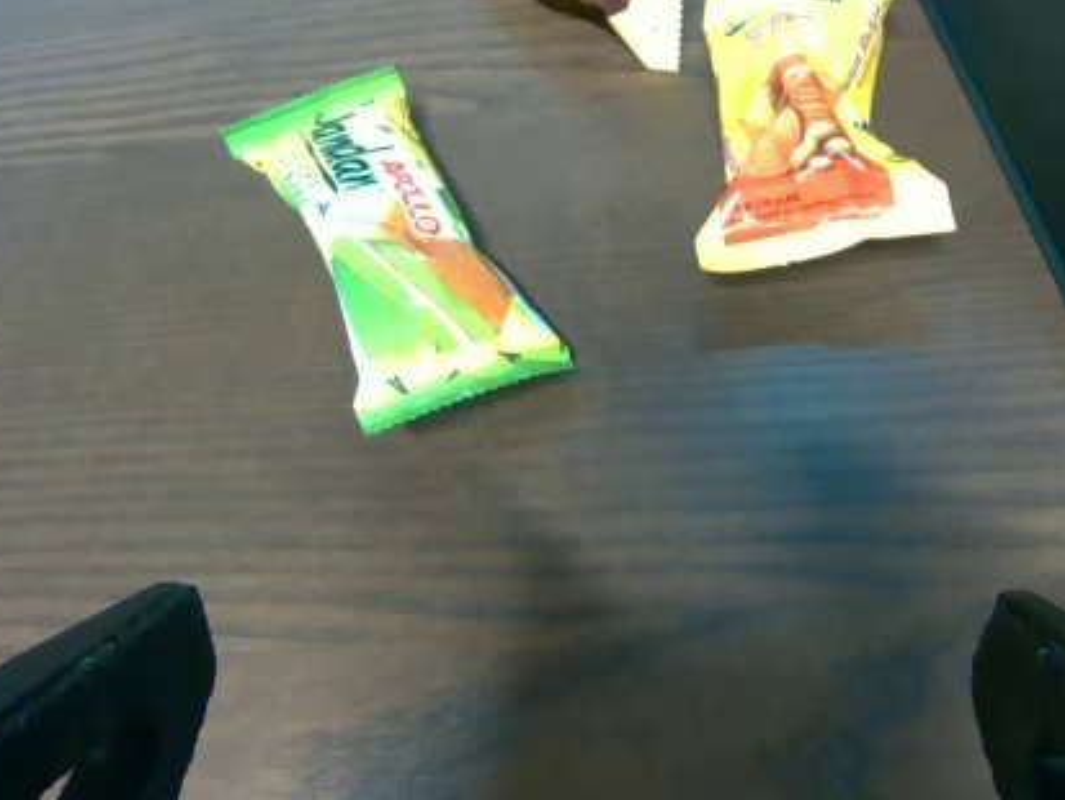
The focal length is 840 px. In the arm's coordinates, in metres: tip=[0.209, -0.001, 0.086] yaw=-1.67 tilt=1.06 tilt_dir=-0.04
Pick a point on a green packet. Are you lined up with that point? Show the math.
Green packet: pixel (452, 336)
Where the gripper would land if it went straight down: (634, 762)
Offset right in the picture ≈ -0.042 m
Offset up in the picture ≈ 0.094 m
Picture right, in the arm's axes = (cos(yaw), sin(yaw)) = (cos(-1.67), sin(-1.67)) = (-0.099, -0.995)
Picture up, in the arm's axes = (-sin(yaw), cos(yaw)) = (0.995, -0.099)
Move = offset right × picture right + offset up × picture up = -0.042 × (-0.099, -0.995) + 0.094 × (0.995, -0.099) = (0.098, 0.032) m
New position = tip + move = (0.209, -0.001) + (0.098, 0.032) = (0.307, 0.031) m
Length of the move = √(0.098² + 0.032²) = 0.103 m
Lined up (within 0.02 m)? 0.103 ≥ 0.02, so no
